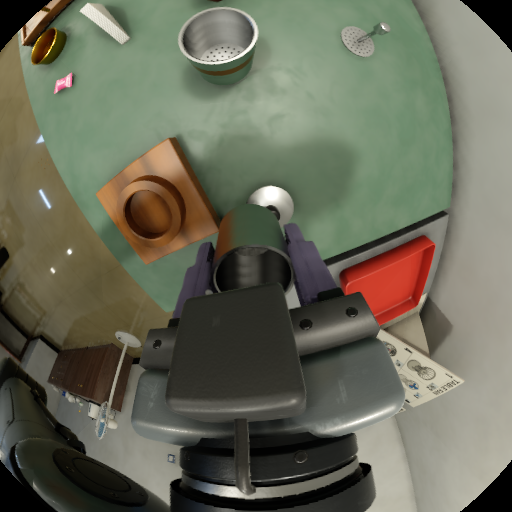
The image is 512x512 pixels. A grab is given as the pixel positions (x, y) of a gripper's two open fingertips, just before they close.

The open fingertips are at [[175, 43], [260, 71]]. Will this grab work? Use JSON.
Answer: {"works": true}

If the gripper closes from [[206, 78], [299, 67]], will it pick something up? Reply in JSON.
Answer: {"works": false, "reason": "finger_hits_object"}

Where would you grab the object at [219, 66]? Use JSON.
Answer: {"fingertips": [[175, 61], [267, 41]]}

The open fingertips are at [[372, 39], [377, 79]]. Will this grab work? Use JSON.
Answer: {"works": false, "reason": "finger_hits_object"}

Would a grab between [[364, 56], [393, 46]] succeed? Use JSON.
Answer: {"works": false, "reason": "slips"}

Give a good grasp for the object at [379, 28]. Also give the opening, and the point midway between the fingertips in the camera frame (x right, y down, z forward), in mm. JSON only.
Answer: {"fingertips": [[360, 22], [380, 46]], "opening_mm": 35, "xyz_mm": [122, -236, 84]}

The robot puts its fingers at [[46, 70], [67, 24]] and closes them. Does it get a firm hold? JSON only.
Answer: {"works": true}

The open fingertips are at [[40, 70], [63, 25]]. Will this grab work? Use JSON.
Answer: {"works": true}

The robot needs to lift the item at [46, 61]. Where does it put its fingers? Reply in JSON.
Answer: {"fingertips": [[40, 72], [66, 23]]}

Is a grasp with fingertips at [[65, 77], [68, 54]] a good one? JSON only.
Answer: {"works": false, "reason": "misses"}

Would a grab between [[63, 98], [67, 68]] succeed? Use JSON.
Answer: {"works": true}

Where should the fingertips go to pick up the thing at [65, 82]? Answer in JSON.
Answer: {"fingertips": [[63, 96], [66, 71]]}

